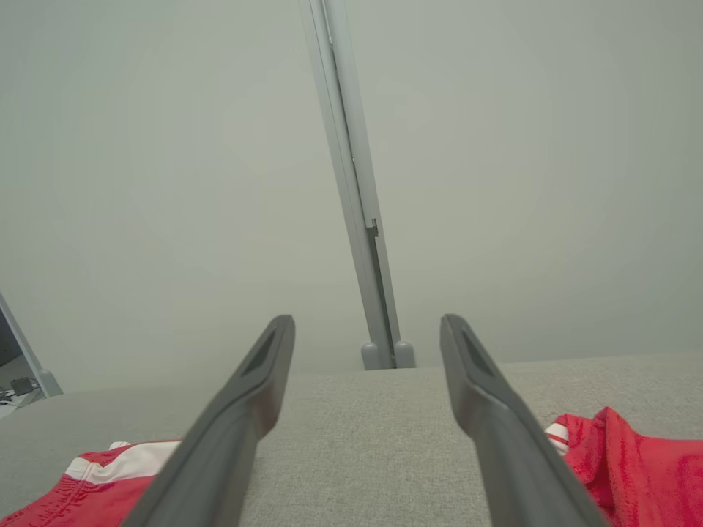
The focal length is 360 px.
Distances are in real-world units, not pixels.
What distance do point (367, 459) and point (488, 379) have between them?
0.254 meters

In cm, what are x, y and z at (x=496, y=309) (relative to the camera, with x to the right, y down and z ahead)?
(28.1, 9.0, 68.8)

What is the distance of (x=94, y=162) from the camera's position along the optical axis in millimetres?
781

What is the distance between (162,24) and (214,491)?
2.707 feet

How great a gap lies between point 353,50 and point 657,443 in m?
0.644

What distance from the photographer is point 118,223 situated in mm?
815

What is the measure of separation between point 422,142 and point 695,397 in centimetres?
50.4

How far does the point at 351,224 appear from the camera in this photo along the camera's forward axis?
705 millimetres

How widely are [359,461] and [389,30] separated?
2.030 ft

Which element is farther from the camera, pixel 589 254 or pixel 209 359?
pixel 209 359

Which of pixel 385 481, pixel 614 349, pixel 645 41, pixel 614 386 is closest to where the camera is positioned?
pixel 385 481

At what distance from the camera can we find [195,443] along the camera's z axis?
0.212 feet

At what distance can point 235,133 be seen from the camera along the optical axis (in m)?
0.698

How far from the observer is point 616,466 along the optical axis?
182 millimetres

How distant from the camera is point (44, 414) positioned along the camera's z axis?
507mm

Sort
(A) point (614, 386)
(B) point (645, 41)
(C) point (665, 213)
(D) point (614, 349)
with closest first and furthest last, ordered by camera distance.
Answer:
1. (A) point (614, 386)
2. (B) point (645, 41)
3. (C) point (665, 213)
4. (D) point (614, 349)

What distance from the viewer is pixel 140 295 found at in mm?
865

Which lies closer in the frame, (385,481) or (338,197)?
(385,481)

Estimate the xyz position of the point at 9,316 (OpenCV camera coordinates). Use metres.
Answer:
(-0.948, 0.146, 0.982)

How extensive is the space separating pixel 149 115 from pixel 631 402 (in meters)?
0.870

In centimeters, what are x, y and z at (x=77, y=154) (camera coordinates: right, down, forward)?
(-58.1, -23.1, 78.3)

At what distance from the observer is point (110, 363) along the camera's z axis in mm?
962
